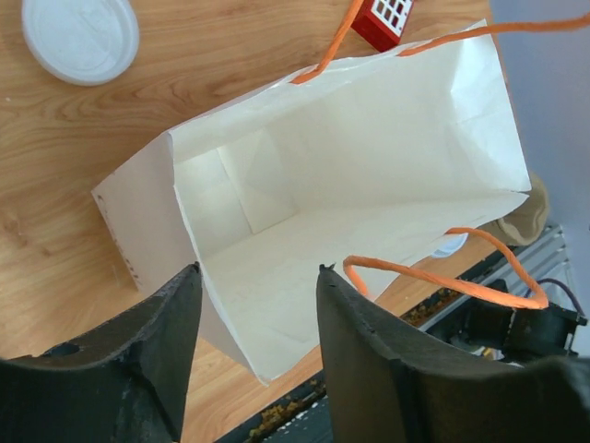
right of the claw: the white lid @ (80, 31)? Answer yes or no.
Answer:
No
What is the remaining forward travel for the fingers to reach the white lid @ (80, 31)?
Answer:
~0.264 meters
